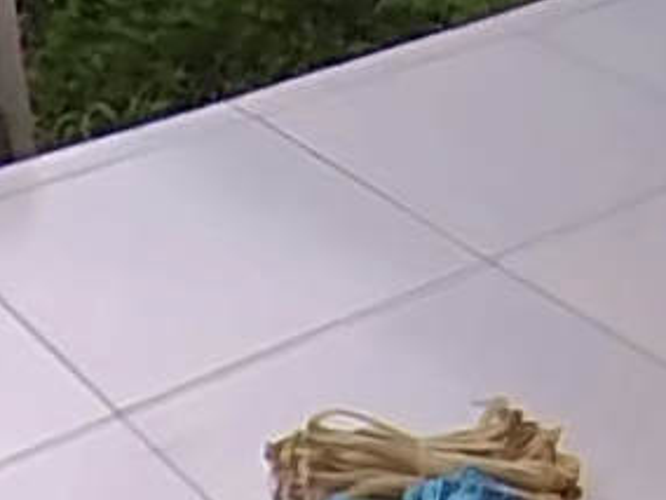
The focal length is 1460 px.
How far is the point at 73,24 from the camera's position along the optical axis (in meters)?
2.114

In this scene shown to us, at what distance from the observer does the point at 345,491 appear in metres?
1.005

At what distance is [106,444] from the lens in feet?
3.569

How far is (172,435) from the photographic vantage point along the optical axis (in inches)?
44.95

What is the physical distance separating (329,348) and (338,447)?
0.230 m

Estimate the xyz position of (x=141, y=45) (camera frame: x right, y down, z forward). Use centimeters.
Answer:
(-27.1, -28.8, 210.9)

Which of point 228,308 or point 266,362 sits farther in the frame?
point 228,308

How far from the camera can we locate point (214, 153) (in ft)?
5.049

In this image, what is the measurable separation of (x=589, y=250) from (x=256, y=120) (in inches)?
16.75

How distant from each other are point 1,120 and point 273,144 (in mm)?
364

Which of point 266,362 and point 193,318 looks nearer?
point 266,362

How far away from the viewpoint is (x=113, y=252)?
156.9cm

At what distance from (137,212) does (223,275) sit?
0.134 metres

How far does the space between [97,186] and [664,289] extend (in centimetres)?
58.9

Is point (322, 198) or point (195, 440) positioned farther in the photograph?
point (322, 198)

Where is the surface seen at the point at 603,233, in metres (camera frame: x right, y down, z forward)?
(0.245, -0.015, 1.314)

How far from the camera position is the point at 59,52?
2.060m

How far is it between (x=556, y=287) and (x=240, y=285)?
0.472 metres

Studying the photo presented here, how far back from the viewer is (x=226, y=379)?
1202 mm

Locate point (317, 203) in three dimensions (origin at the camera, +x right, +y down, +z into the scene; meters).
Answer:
(-0.016, -0.050, 1.588)

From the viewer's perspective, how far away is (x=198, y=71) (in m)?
2.136
